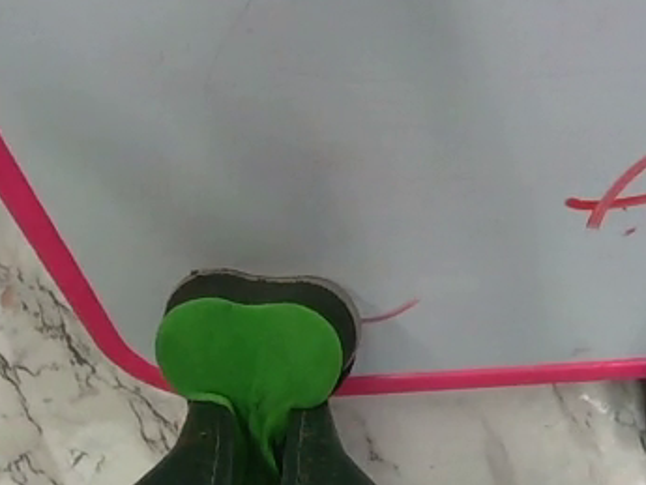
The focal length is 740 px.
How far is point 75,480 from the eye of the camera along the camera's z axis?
190mm

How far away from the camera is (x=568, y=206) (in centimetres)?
12.2

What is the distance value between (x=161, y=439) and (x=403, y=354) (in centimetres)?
7.6

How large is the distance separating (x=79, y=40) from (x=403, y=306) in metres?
0.073

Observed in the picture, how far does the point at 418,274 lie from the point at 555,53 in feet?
0.151

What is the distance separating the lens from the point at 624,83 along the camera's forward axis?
10.7 centimetres

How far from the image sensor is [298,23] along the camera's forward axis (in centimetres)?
10.1

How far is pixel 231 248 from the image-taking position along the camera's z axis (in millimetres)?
130

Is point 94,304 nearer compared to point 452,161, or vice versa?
point 452,161

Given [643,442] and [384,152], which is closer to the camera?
[384,152]

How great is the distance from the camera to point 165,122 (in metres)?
0.113

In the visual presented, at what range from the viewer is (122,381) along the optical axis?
19.0 centimetres

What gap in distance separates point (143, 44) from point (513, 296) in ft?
0.257

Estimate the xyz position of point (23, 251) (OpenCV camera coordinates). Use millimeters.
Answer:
(-81, 3, 196)

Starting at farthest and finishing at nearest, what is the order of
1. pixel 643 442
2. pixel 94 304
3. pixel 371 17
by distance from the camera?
1. pixel 643 442
2. pixel 94 304
3. pixel 371 17

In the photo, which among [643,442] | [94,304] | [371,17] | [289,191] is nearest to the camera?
[371,17]

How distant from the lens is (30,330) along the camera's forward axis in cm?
19.4

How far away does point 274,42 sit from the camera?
10.3 cm

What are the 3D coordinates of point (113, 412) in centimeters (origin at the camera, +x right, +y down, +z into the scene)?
(-5.5, 4.5, 19.0)

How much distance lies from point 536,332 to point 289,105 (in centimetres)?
6.8

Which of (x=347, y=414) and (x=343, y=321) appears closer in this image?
(x=343, y=321)

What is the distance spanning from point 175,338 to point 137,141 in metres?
0.033

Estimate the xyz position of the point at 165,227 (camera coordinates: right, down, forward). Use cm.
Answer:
(-2.7, -0.2, 12.8)
